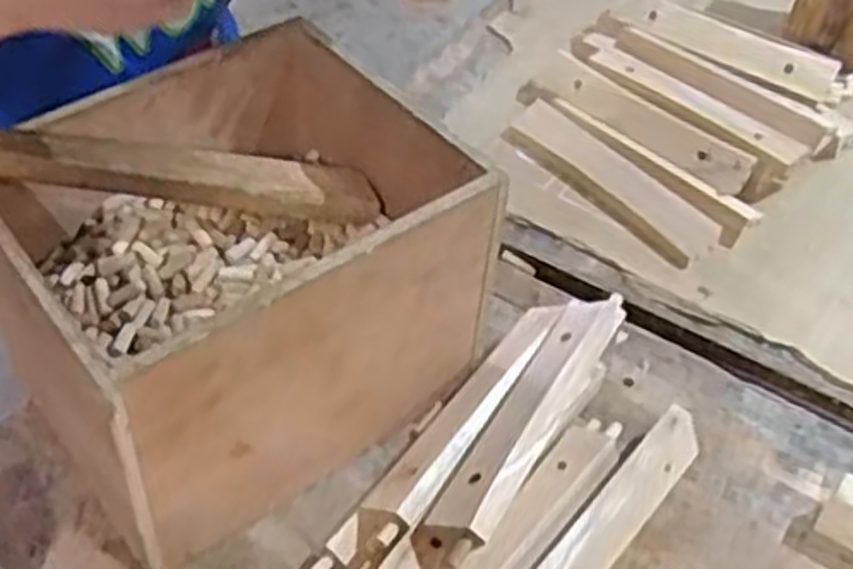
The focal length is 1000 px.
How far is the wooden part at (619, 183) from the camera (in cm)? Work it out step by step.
Opposite edges: (524, 109), (714, 249)
True span: about 24.3 cm
Span in the image = sqrt((714 - 524)^2 + (249 - 109)^2) = 236 px
Distance from the camera = focal length * true span / span in the image = 1000 * 24.3 / 236 = 103.0 cm
